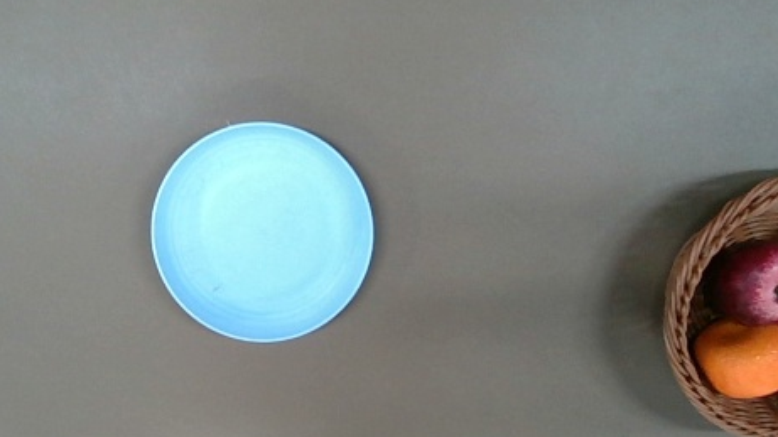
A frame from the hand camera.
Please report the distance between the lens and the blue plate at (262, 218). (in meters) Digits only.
0.605
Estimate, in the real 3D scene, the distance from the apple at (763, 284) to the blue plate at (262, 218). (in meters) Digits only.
0.420
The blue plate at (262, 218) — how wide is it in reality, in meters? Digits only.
0.198
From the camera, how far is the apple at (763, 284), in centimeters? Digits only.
52.1
